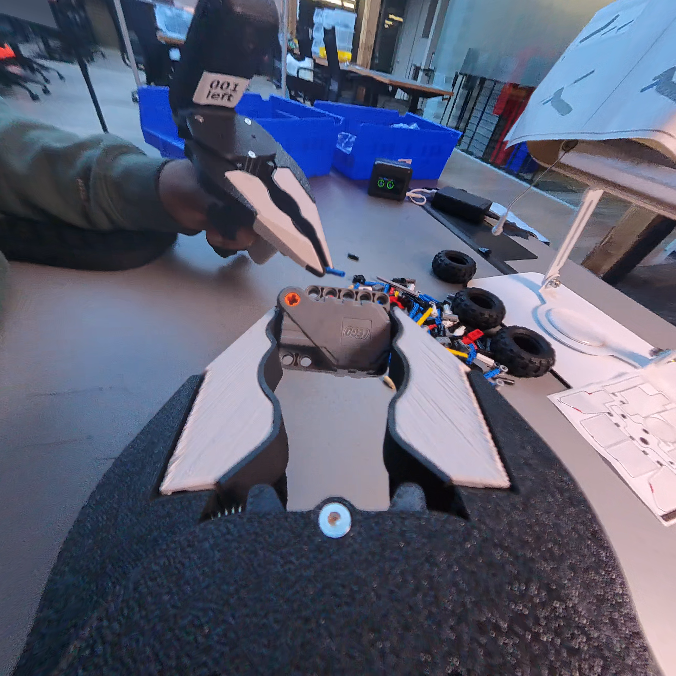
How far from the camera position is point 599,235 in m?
2.774

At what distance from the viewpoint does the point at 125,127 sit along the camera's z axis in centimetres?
279.2

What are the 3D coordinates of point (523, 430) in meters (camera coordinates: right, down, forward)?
(0.048, 0.024, 0.073)

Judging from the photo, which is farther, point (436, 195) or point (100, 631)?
point (436, 195)

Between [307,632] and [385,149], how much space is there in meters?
0.709

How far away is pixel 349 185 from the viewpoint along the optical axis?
0.597 meters

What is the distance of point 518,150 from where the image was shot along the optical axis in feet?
13.454

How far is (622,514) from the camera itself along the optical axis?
19.5 cm

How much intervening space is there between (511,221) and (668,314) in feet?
7.282

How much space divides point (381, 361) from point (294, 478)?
0.107 meters

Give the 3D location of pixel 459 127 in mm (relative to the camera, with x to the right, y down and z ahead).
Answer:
(2111, -3661, 4935)

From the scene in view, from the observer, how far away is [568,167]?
0.271m

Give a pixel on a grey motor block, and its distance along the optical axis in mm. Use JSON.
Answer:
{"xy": [335, 331], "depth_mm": 121}

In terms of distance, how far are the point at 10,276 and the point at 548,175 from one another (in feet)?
19.658

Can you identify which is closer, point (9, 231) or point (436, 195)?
point (9, 231)

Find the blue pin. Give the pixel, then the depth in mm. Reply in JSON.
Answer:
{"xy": [335, 271], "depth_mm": 239}

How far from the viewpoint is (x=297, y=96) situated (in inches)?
90.93

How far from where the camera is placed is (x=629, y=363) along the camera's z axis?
305 mm

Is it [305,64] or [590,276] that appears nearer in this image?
[590,276]
